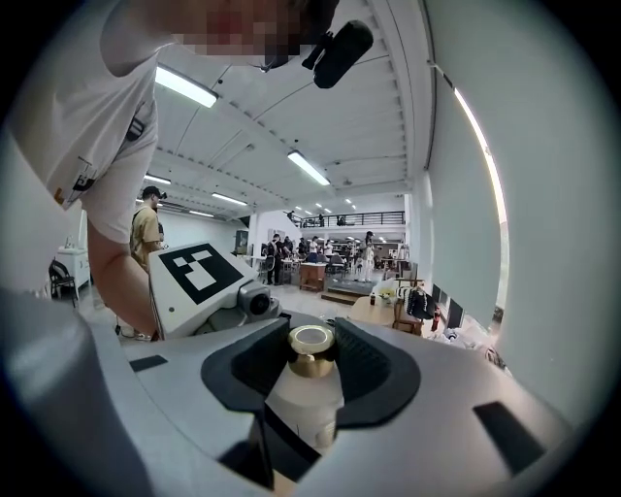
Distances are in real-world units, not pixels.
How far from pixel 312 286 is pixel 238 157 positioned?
11.593ft

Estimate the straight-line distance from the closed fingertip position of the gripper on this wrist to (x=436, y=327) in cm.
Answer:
157.1

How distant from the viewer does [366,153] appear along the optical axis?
2.259m

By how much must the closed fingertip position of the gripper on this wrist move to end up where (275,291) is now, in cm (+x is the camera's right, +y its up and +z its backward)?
(-97.0, -111.7, -362.8)

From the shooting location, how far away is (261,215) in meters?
5.092

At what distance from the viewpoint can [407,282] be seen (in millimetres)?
1748

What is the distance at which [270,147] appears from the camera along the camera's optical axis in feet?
6.755

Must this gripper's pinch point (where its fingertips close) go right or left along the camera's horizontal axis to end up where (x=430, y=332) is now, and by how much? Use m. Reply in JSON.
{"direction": "right", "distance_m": 1.059}

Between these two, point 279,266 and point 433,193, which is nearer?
point 433,193

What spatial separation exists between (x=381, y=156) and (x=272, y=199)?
360.8cm

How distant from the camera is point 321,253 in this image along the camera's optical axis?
4.788 meters

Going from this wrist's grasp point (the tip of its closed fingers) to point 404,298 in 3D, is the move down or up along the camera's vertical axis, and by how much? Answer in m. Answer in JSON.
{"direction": "down", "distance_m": 0.424}

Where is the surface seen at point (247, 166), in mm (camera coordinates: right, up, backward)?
(-1415, 1793, -2853)

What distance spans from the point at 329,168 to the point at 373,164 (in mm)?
889

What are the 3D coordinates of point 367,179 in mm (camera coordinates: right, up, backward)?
(1287, 1597, -3122)

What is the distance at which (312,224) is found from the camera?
5583 mm

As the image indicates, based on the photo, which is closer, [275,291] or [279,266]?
[275,291]

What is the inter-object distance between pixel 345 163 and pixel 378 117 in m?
1.195

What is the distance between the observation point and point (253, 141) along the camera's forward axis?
204.1 centimetres

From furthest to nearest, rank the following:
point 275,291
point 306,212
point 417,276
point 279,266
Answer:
point 306,212, point 279,266, point 275,291, point 417,276

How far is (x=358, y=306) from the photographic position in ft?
5.493

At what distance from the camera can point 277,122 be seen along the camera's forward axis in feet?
5.514

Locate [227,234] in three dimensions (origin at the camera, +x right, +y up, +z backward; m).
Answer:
(-3.664, 0.571, -5.847)

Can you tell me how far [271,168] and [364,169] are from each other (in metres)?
1.998

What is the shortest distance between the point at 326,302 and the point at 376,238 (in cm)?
346.5

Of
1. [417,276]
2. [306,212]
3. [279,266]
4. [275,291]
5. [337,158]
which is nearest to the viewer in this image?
[417,276]

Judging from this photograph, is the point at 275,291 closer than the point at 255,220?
Yes
